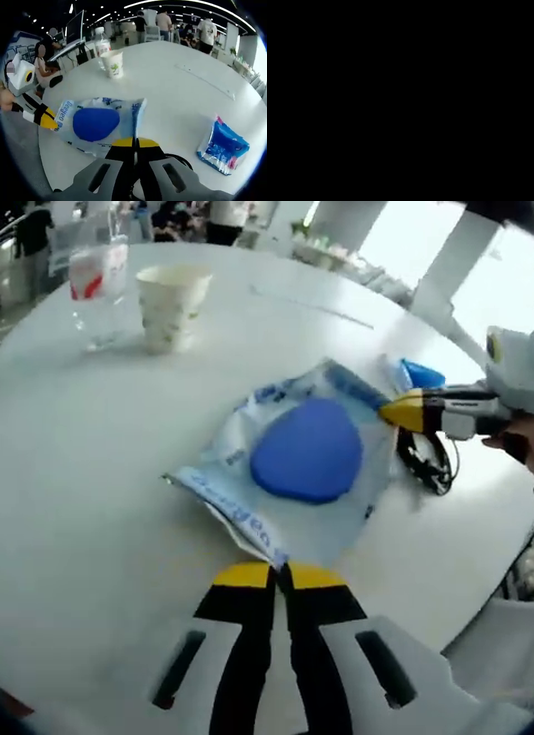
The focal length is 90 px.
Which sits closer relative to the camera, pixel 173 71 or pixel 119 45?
pixel 173 71

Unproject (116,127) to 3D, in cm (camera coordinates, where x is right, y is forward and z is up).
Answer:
(-3.3, 15.2, -5.2)

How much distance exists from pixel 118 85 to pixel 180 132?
0.200 metres

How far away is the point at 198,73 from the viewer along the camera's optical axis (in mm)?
281

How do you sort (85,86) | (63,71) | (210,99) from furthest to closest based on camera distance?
(63,71) > (85,86) > (210,99)

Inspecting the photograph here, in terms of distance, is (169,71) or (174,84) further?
(169,71)

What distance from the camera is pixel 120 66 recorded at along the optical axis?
10.17 inches

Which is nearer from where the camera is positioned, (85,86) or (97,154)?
(97,154)

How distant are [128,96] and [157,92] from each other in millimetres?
73

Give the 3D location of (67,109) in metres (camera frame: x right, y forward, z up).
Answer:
(-0.176, 0.179, -0.028)

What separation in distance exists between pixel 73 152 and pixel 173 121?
20.8 centimetres

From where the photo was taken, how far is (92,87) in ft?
0.845

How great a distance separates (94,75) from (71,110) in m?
0.174

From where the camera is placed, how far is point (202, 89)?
21.6 cm

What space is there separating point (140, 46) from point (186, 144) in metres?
0.704

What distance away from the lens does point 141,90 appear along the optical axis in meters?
0.226

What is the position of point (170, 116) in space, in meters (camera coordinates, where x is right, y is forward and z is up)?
(0.071, 0.167, -0.035)

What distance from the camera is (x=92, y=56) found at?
5.037 ft

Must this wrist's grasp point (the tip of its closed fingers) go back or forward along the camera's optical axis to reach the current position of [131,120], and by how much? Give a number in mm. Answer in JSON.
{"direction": "forward", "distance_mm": 29}

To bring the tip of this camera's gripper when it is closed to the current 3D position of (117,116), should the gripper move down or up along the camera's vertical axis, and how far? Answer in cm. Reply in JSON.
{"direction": "up", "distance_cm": 2.2}

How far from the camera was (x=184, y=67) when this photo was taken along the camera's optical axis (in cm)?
31.5

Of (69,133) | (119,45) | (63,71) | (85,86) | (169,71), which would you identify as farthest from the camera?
(119,45)

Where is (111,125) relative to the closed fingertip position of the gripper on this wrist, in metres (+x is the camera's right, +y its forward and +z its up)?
(-0.054, 0.025, 0.007)

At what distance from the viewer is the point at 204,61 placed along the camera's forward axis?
40.0 centimetres

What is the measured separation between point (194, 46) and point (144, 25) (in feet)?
6.311

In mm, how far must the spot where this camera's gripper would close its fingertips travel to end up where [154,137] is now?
28

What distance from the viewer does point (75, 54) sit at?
1215 mm
